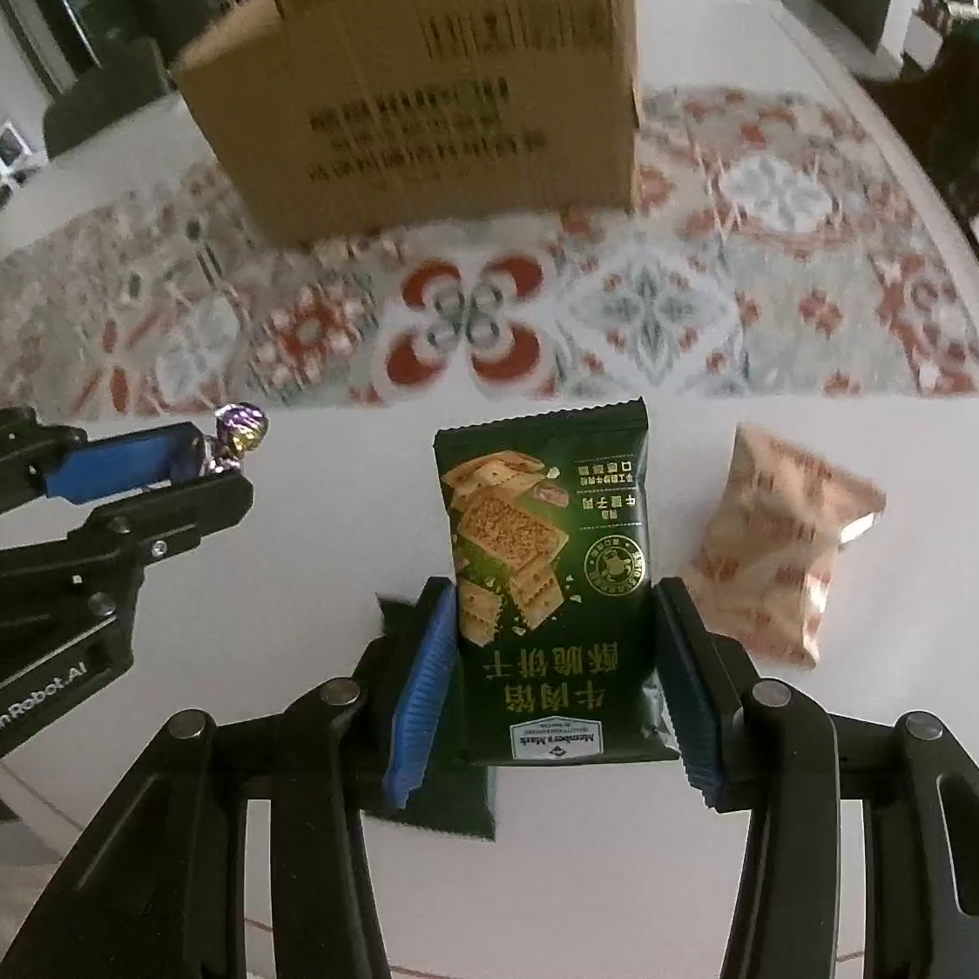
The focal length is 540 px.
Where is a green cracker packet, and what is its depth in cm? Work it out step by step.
Position in the image: (543, 497)
Opposite edges: (458, 596), (648, 579)
Apparent span = sqrt((648 - 458)^2 + (596 - 579)^2) = 191 px
Real span ≈ 4.0 cm
Distance from the camera = focal length * real span / apparent span = 540 * 4.0 / 191 = 11.3 cm
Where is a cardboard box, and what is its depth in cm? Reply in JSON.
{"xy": [461, 69], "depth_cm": 19.5}
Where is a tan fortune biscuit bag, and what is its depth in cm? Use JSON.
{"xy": [780, 524], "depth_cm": 17.0}
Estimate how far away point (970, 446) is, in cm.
20.7
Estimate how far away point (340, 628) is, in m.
0.199
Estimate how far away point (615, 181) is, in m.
0.262
